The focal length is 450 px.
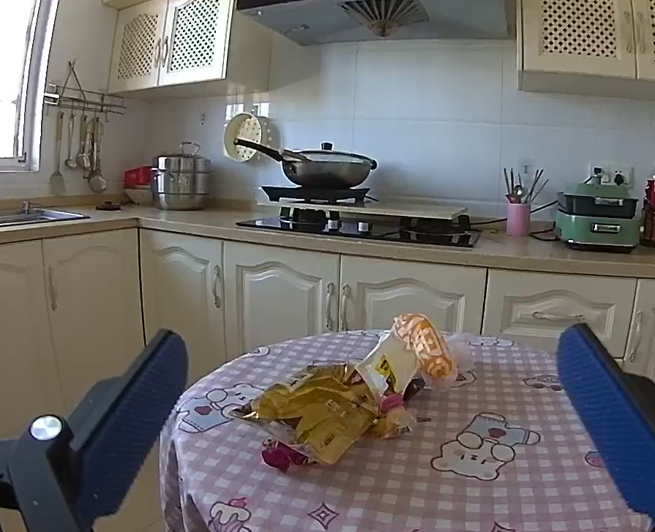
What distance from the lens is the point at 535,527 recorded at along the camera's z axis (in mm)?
298

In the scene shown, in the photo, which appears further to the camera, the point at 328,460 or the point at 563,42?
the point at 563,42

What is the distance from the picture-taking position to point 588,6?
1.071m

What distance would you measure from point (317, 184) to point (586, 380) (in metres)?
1.458

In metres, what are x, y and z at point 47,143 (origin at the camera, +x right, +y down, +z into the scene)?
(-1.269, -0.496, 1.688)

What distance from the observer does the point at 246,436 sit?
0.454 m

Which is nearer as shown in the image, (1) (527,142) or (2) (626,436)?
(2) (626,436)

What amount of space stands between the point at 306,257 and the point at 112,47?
156.5cm

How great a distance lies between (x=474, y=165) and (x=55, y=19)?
6.389 ft

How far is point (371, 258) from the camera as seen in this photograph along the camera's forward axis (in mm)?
1238

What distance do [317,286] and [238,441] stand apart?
889 mm

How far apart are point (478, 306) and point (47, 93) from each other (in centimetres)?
191.9

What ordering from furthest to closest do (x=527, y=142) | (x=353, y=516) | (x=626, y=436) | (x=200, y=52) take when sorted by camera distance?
(x=200, y=52) > (x=527, y=142) > (x=353, y=516) > (x=626, y=436)

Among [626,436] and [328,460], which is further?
[328,460]

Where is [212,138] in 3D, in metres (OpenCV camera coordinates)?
(-0.566, -0.601, 2.079)

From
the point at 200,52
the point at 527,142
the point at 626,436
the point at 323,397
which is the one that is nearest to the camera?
the point at 626,436

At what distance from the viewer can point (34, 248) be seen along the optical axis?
117.2cm

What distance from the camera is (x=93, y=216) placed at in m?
1.524

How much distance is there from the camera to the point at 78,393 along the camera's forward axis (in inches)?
54.44

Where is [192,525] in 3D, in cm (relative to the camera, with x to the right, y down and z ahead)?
(-13.6, 25.7, 37.8)

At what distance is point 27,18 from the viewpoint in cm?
154.3

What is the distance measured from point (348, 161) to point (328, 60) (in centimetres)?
60.0

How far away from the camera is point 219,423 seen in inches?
18.73
